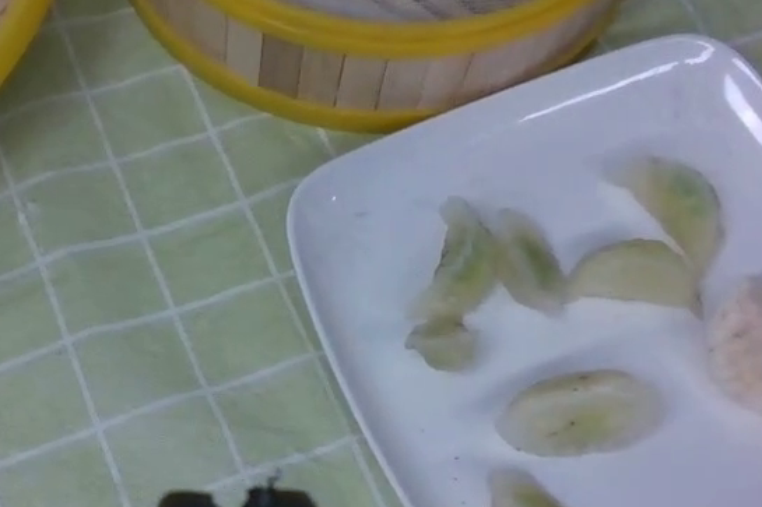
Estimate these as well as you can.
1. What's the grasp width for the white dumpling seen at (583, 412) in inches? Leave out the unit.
1.2
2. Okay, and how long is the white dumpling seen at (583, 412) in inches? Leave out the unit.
2.8
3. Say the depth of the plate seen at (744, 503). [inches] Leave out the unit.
19.6
